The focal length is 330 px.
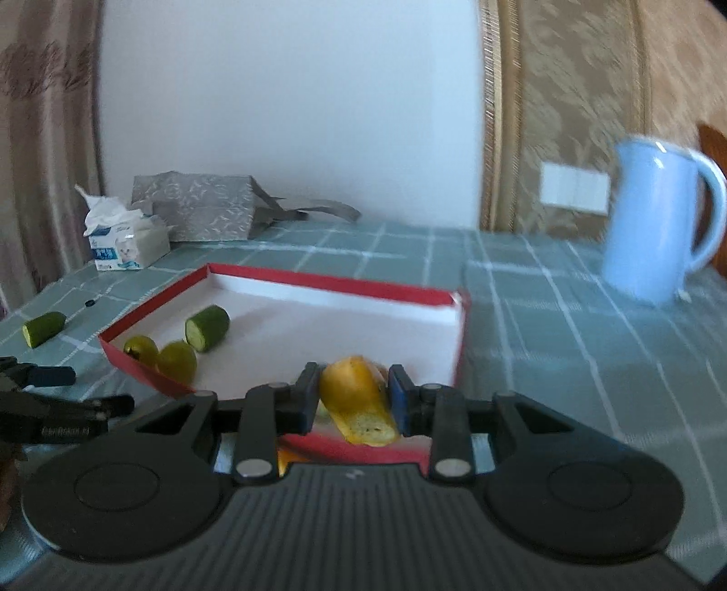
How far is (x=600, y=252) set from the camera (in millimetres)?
515

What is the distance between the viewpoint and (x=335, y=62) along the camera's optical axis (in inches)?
26.86

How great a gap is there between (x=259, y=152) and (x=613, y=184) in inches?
34.25

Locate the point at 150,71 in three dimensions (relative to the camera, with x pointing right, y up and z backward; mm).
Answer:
(-643, 687, -766)

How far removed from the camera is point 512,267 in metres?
0.462

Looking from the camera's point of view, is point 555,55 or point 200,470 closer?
point 200,470

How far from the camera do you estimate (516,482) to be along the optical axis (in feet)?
0.160

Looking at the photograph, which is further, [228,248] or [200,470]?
[228,248]

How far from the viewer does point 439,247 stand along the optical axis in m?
0.535

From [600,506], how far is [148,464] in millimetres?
83

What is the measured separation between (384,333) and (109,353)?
0.271 m

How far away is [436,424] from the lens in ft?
0.243

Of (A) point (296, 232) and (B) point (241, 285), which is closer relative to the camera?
(B) point (241, 285)

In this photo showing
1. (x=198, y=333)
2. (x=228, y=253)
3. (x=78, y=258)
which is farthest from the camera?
(x=78, y=258)

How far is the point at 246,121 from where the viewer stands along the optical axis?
78.8 centimetres

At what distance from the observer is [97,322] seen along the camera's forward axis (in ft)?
1.138

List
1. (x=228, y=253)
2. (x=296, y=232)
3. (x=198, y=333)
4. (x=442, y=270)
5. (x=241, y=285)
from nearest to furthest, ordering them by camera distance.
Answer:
(x=198, y=333), (x=241, y=285), (x=442, y=270), (x=228, y=253), (x=296, y=232)

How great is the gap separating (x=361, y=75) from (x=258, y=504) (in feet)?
2.733

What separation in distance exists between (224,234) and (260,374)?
1.221 feet

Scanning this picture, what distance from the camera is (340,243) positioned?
552 millimetres

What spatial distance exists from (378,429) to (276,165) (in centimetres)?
82.3

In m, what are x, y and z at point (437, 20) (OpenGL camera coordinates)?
(0.195, 0.618, -0.584)

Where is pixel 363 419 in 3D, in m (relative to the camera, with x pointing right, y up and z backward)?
(0.004, -0.050, -0.121)
